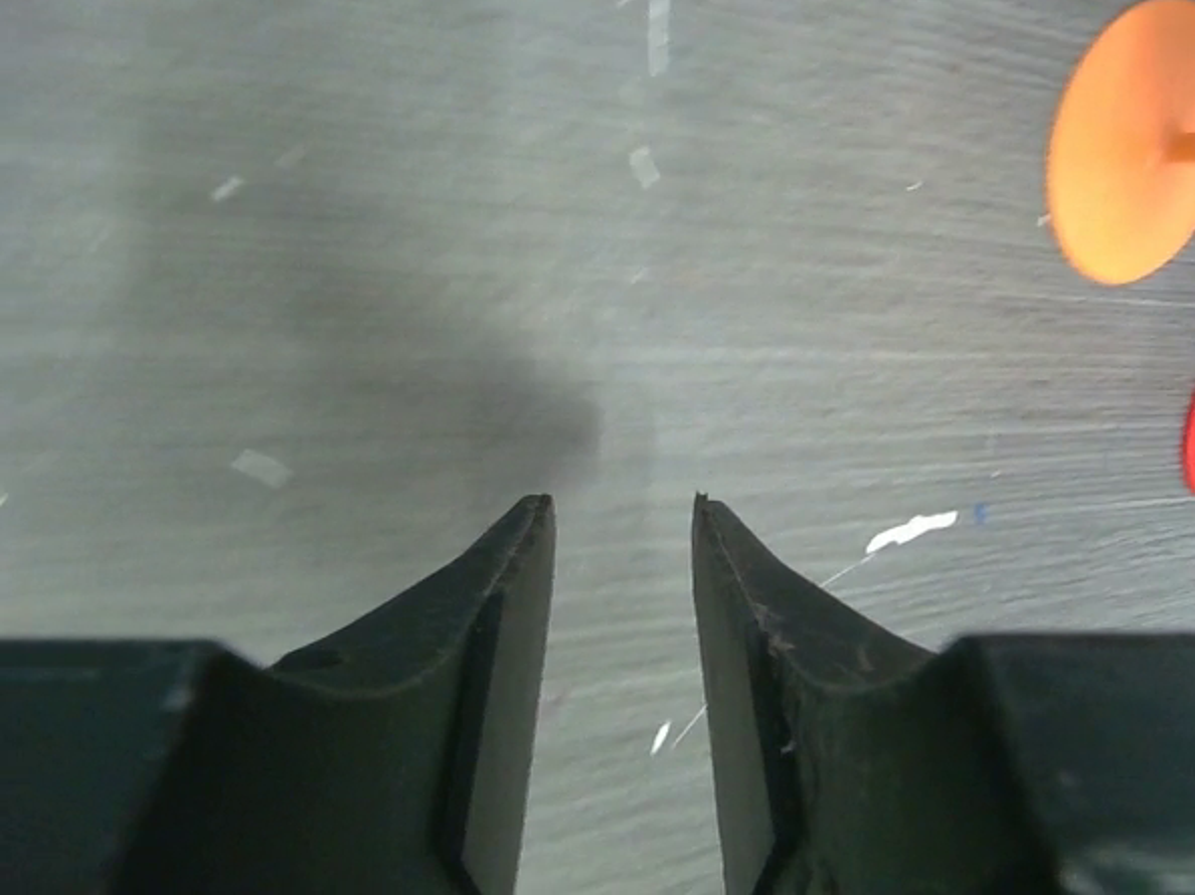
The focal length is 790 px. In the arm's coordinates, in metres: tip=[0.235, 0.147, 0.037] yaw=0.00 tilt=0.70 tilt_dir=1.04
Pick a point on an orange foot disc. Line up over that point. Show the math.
Orange foot disc: at (1155, 75)
Where the gripper would land: (572, 468)
Offset right in the image ≈ 0.164 m
Offset up in the image ≈ 0.089 m
Image right, in the arm's axes = (cos(yaw), sin(yaw)) = (cos(0.00), sin(0.00)) = (1.000, 0.000)
Image up, in the arm's axes = (-sin(yaw), cos(yaw)) = (0.000, 1.000)
Move = offset right * image right + offset up * image up = 0.164 * (1.000, 0.000) + 0.089 * (0.000, 1.000) = (0.164, 0.089) m
New position = tip + move = (0.235, 0.147) + (0.164, 0.089) = (0.399, 0.236) m
Length of the move = sqrt(0.164^2 + 0.089^2) = 0.187 m
Lined up before the move (within 0.02 m)? 0.187 >= 0.02, so no
